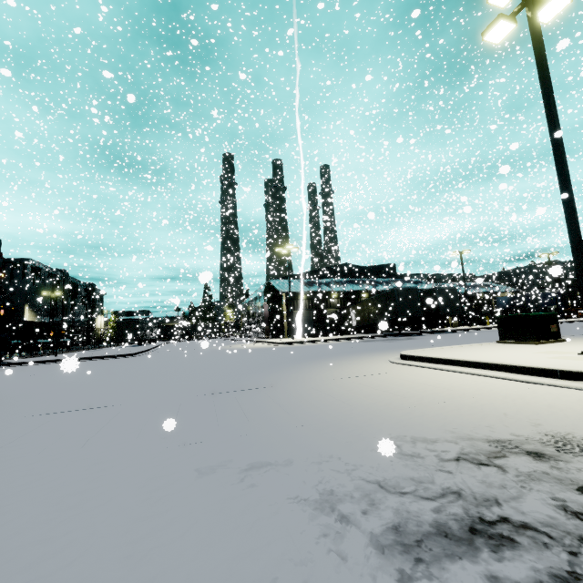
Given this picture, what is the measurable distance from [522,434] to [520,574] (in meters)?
2.25

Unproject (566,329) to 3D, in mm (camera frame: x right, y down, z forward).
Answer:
(21773, 2997, 23109)

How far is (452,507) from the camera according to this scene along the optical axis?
2023 millimetres

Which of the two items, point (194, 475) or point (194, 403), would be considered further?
point (194, 403)

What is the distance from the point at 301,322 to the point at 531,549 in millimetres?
39164

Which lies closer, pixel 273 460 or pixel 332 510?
pixel 332 510

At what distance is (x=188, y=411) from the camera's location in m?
5.05

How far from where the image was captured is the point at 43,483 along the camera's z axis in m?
2.76

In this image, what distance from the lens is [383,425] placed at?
3.73 m

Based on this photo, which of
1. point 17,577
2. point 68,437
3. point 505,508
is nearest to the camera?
point 17,577

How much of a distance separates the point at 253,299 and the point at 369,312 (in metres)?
26.8

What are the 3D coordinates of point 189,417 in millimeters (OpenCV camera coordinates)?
(-1653, 2036, 4703)

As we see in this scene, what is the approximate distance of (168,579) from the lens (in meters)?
1.58

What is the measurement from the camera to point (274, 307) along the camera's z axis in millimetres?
39438

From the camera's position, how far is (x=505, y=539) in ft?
5.62

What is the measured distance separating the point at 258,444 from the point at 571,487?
2780 mm

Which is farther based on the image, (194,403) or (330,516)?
(194,403)

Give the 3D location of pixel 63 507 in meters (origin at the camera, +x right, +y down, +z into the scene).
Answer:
(-1.84, 1.74, 2.35)

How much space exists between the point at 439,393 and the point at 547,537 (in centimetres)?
378

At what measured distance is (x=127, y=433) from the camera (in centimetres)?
407

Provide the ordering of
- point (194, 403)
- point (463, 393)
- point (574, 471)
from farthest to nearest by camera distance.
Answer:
point (194, 403) → point (463, 393) → point (574, 471)

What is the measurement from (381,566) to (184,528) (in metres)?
1.28

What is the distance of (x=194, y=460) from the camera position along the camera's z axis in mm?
3055
